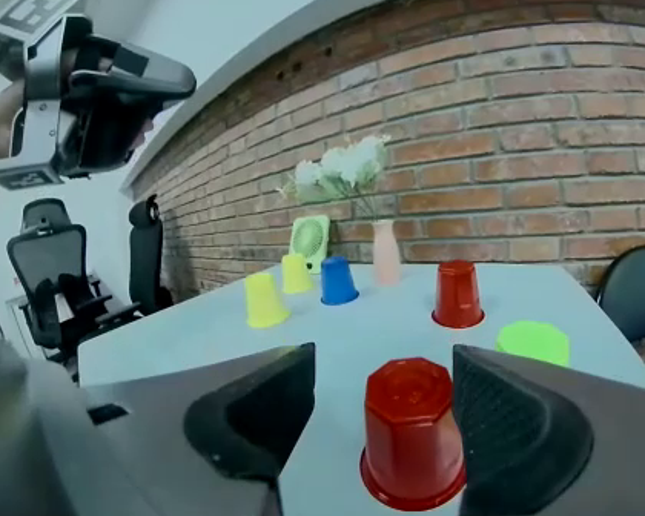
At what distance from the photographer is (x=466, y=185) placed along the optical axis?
1.348ft

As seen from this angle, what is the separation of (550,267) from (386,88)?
1.815 ft

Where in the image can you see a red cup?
[413,435]

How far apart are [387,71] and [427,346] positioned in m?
0.590

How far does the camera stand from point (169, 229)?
148.6 cm

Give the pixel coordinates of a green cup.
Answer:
(532, 341)

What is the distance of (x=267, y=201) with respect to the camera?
795mm

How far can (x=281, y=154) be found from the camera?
2.325ft

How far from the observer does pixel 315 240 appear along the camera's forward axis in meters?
0.639

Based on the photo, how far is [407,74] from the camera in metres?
0.418

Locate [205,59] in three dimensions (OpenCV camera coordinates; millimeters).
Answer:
(-466, -687, 659)

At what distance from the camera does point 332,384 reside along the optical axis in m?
0.227

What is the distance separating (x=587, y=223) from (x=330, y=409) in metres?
0.548

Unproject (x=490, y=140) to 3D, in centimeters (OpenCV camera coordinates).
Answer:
(33.1, -24.0, 35.4)

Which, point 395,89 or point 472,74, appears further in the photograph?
point 395,89

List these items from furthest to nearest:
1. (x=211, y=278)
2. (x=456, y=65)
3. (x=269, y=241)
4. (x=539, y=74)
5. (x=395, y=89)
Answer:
(x=211, y=278)
(x=269, y=241)
(x=395, y=89)
(x=456, y=65)
(x=539, y=74)

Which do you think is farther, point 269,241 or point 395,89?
point 269,241

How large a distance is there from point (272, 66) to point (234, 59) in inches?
5.25

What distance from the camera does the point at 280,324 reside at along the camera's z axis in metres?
0.378
